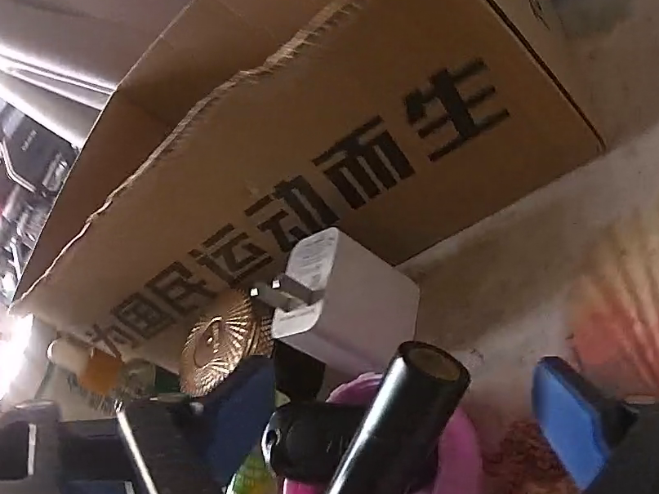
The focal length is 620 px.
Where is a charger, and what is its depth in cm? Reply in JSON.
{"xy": [345, 311], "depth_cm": 22.7}
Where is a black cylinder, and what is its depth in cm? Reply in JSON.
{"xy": [394, 438], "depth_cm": 15.2}
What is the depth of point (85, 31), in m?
1.306
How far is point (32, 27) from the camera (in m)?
1.215
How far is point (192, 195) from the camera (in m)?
0.242
